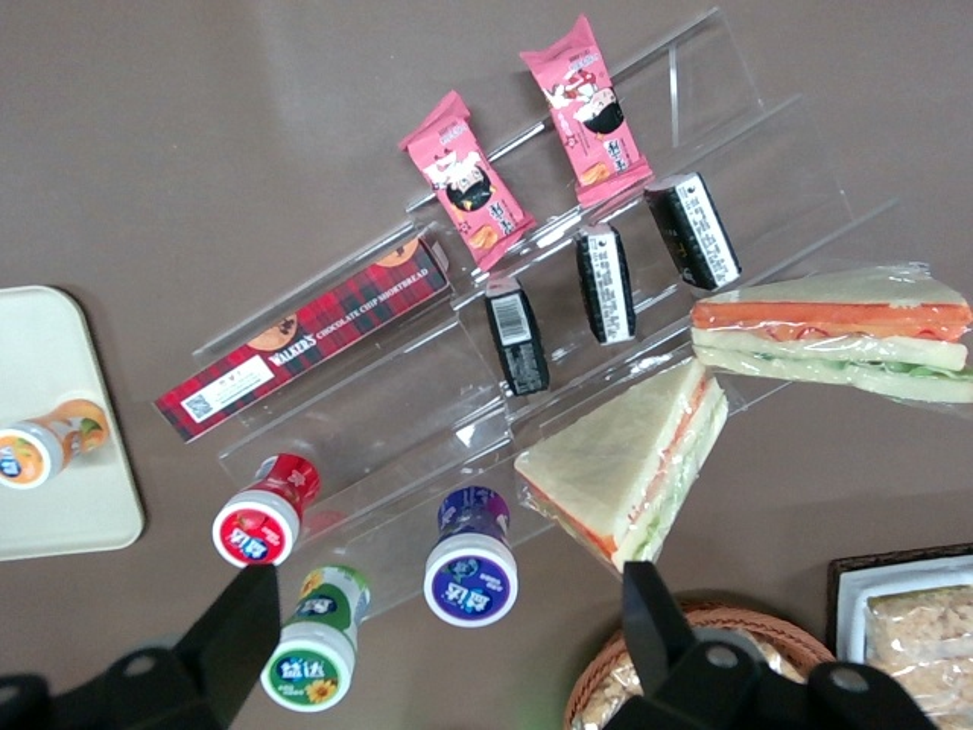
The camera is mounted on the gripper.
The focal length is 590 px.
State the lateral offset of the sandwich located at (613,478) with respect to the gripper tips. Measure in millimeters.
76 mm right

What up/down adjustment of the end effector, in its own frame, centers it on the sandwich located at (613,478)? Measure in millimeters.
31 mm down

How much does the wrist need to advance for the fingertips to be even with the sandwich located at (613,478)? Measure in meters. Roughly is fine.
0.17 m

